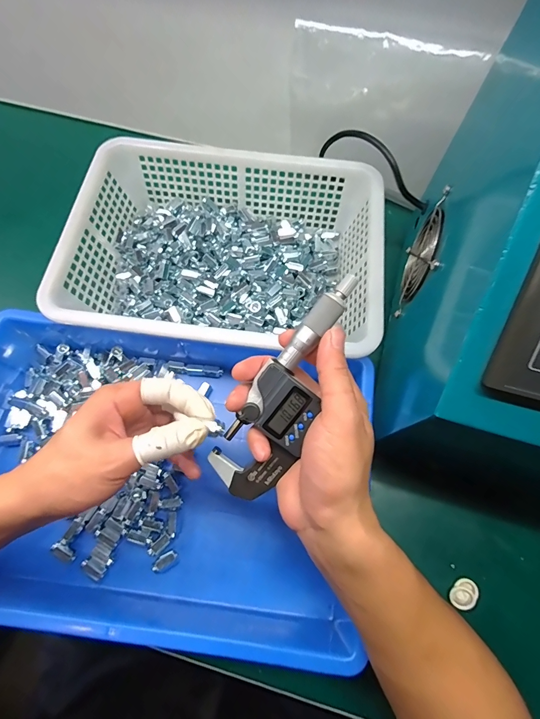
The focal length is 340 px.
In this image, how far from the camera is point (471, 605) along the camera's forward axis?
0.301 meters

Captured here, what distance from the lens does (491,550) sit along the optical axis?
1.071 feet

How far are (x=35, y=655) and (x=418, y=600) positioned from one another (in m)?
0.480

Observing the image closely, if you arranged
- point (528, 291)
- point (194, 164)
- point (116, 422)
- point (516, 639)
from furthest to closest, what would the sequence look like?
1. point (194, 164)
2. point (516, 639)
3. point (116, 422)
4. point (528, 291)

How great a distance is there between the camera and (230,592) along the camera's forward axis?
11.87 inches

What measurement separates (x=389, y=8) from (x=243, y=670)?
603 millimetres

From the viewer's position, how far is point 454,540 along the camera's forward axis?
1.081 ft

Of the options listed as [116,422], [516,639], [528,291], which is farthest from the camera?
[516,639]

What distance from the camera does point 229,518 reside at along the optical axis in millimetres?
323

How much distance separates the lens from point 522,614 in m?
0.305

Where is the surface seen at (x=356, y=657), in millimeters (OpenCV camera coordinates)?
(61, 210, 239)

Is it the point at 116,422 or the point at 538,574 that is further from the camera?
the point at 538,574

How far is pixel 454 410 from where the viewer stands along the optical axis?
201mm

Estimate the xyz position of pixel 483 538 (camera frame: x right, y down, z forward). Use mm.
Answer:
(208, 175, 331)

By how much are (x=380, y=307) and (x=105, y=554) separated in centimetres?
33.6

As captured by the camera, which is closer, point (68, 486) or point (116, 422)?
point (68, 486)

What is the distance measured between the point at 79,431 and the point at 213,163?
1.072ft

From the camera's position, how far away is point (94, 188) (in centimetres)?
36.4

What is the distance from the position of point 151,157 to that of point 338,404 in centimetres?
36.8

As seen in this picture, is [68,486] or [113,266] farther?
[113,266]

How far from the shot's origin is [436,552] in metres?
0.324

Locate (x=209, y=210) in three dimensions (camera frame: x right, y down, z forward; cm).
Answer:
(-7.6, -18.6, 42.5)

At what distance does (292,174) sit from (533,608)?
0.492m
